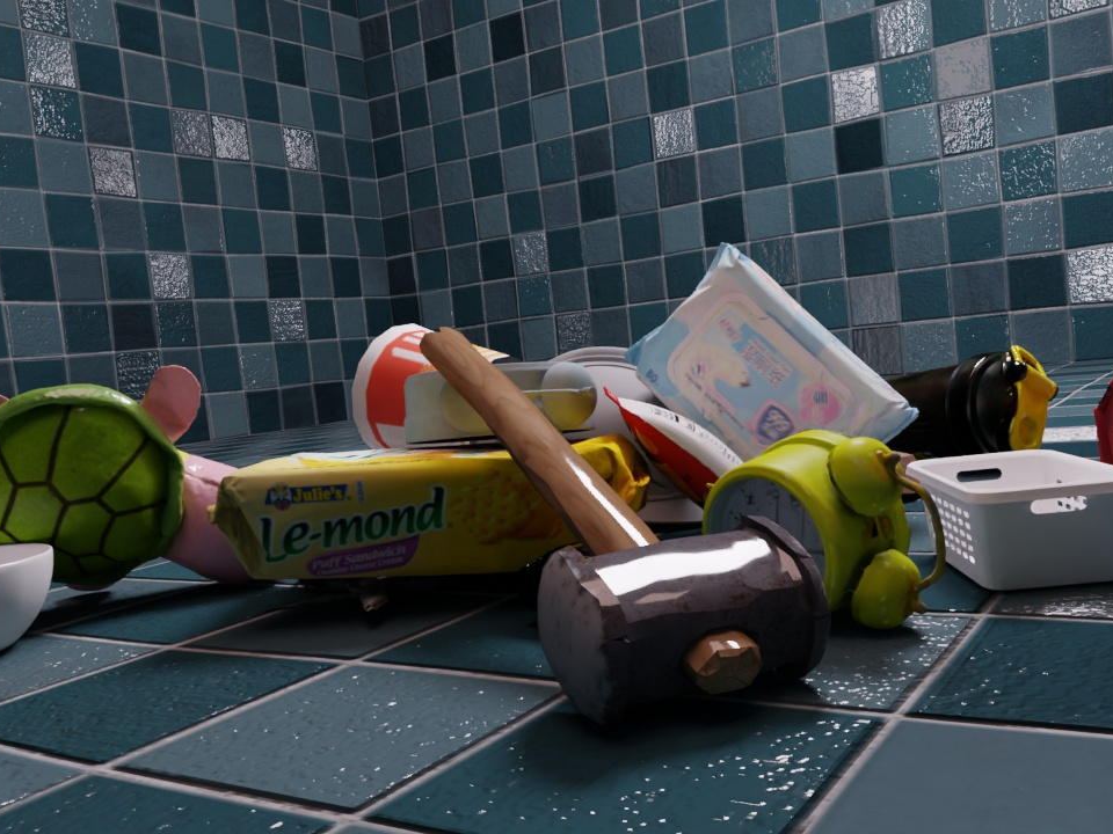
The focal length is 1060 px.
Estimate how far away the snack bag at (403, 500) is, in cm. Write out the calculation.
Edges: (211, 520), (644, 497)
Actual size ≈ 25.2 cm
Size in pixels = √((644 - 211)² + (520 - 497)²) = 434 px
Distance from the camera = focal length × actual size / size in pixels = 1060 × 25.2 / 434 = 61.5 cm
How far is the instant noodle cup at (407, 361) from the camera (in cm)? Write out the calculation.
Edges: (369, 447), (485, 347)
Actual size ≈ 13.5 cm
Size in pixels = √((485 - 369)² + (447 - 347)²) = 153 px
Distance from the camera = focal length × actual size / size in pixels = 1060 × 13.5 / 153 = 93.5 cm
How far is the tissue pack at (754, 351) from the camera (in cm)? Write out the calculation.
Edges: (717, 247), (910, 423)
Actual size ≈ 17.7 cm
Size in pixels = √((910 - 717)² + (423 - 247)²) = 261 px
Distance from the camera = focal length × actual size / size in pixels = 1060 × 17.7 / 261 = 71.9 cm
